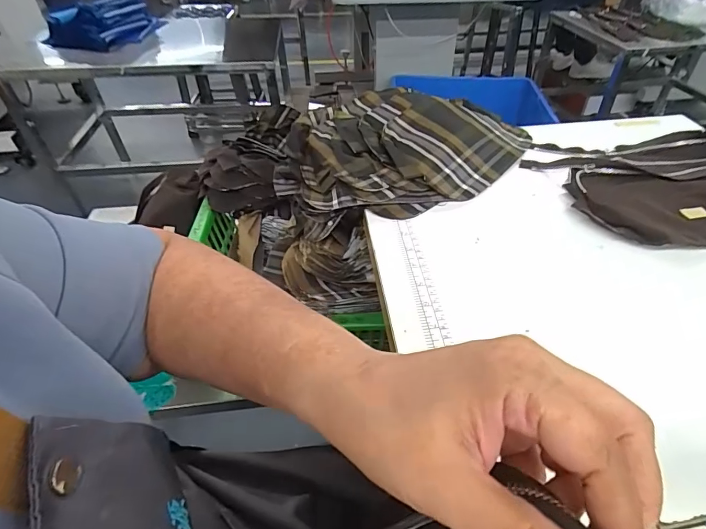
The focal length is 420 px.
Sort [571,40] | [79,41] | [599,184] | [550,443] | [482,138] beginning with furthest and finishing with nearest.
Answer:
[571,40] → [79,41] → [482,138] → [599,184] → [550,443]

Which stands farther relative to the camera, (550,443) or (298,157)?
(298,157)

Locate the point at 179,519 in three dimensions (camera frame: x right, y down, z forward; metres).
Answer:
(-0.086, 0.128, 0.218)

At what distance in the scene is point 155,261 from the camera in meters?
0.300

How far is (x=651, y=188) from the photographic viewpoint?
47.4cm

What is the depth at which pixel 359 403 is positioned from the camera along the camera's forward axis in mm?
166

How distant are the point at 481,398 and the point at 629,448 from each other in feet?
0.183

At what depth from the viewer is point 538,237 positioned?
0.452 meters

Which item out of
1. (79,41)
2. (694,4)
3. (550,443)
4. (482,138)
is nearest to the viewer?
(550,443)

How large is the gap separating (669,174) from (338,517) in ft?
1.824

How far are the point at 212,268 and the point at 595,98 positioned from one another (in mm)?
2465

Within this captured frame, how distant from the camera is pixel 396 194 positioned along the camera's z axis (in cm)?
47.5

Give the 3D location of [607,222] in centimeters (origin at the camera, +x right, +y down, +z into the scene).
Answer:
(27.5, -4.5, 43.1)

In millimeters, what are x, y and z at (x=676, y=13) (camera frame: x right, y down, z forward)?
(1346, -1042, 1639)

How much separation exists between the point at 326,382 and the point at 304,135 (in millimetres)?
425

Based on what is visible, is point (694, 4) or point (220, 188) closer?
point (220, 188)

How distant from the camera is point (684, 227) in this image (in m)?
0.420

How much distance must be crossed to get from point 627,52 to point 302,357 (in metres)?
1.761

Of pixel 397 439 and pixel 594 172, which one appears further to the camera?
pixel 594 172

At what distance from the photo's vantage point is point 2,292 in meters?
0.189

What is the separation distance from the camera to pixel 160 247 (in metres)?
0.310

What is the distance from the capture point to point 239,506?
1.289 feet
